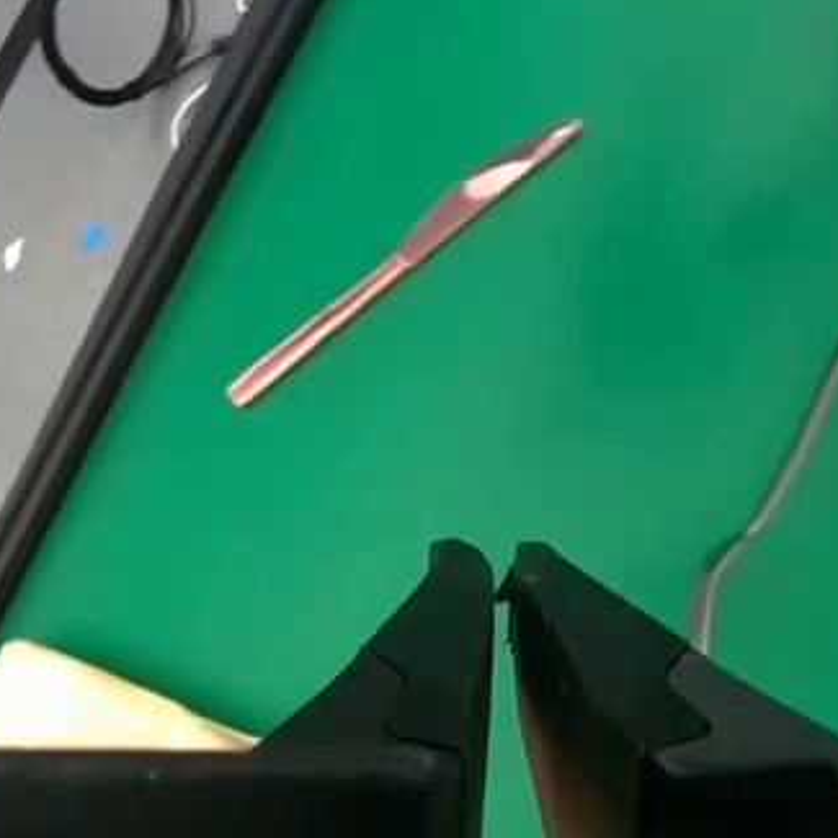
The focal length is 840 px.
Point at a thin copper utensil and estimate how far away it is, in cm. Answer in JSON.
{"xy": [478, 192], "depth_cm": 43.5}
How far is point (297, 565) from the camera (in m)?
0.418
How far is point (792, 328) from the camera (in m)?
0.388
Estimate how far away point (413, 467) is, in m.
0.415
